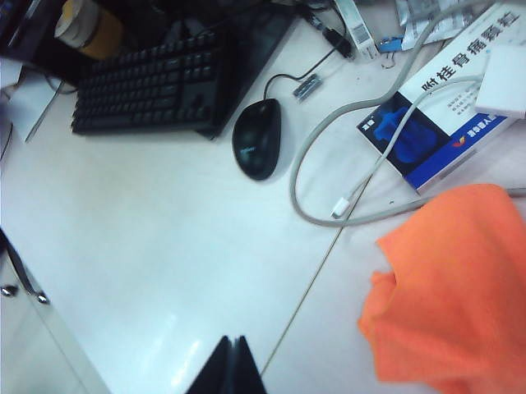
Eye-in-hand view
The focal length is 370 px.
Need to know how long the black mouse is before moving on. 10.2 centimeters.
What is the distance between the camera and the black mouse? 45.2 centimeters.
